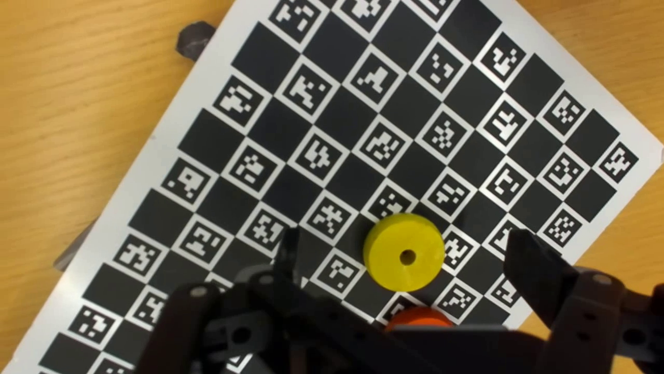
Depth reading at the orange disc seen at (420, 317)? -> Approximately 18.1cm.
Length of the straight line joining the point at (291, 106) and the orange disc seen at (420, 317)? -> Approximately 11.4cm.
The point at (233, 325) and the point at (295, 93): which one is nearer to the camera? -> The point at (233, 325).
Need the farther of the point at (57, 311) and the point at (248, 314) from the camera. -> The point at (57, 311).
Tell me if the point at (291, 106) is nearer to the camera than 20cm. -> Yes.
